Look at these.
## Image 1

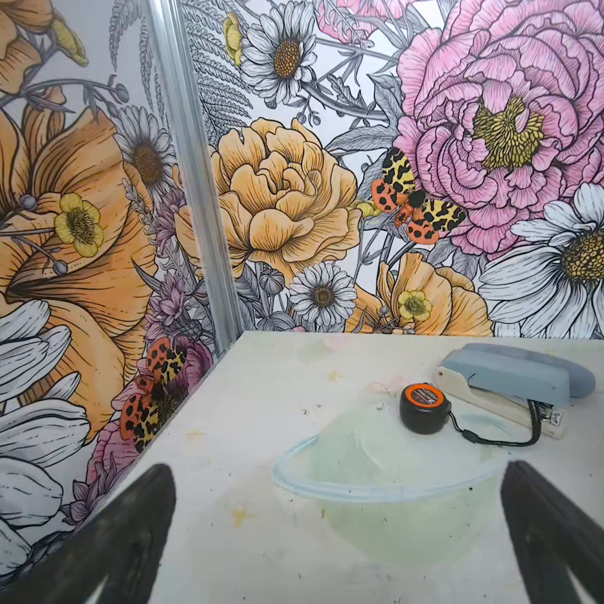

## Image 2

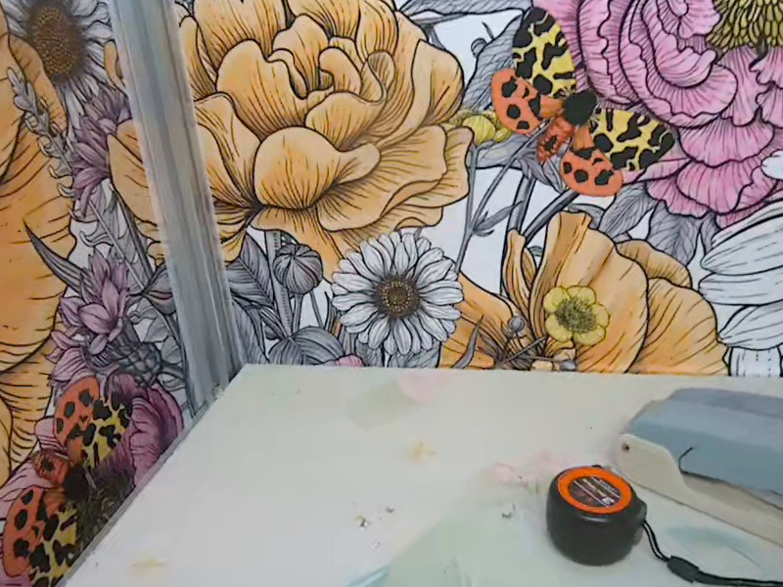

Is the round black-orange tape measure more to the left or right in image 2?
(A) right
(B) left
(A) right
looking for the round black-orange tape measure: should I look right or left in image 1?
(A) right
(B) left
(A) right
